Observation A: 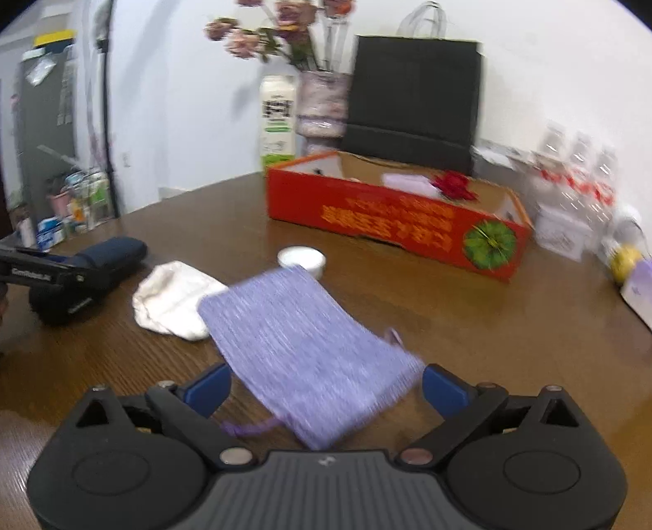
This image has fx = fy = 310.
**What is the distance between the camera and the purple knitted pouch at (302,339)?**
200 mm or so.

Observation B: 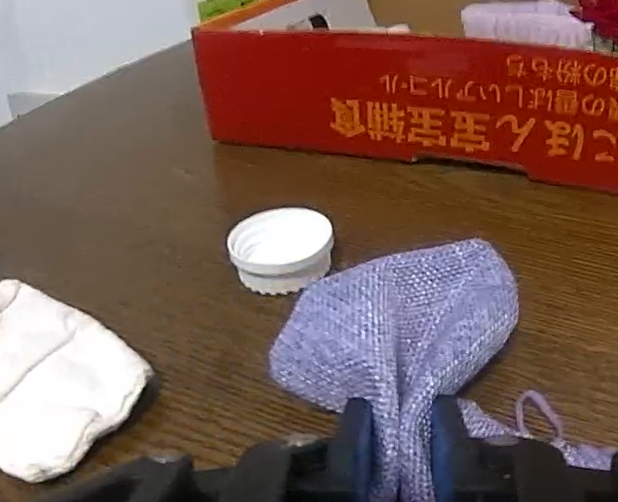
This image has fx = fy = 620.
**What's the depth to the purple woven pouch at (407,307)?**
I'd say 163 mm.

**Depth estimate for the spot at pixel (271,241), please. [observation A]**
351 mm, roughly.

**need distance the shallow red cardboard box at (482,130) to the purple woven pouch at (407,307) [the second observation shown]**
roughly 150 mm

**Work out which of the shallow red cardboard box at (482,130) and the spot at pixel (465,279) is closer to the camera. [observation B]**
The spot at pixel (465,279) is closer to the camera.

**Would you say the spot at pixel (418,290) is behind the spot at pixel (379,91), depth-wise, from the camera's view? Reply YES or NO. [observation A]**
NO.

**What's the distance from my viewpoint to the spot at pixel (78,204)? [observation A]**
Somewhere near 1351 mm.

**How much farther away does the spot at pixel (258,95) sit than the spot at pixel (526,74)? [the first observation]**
Around 353 mm, I think.

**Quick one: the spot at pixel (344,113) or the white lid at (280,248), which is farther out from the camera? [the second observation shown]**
The spot at pixel (344,113), I'd say.

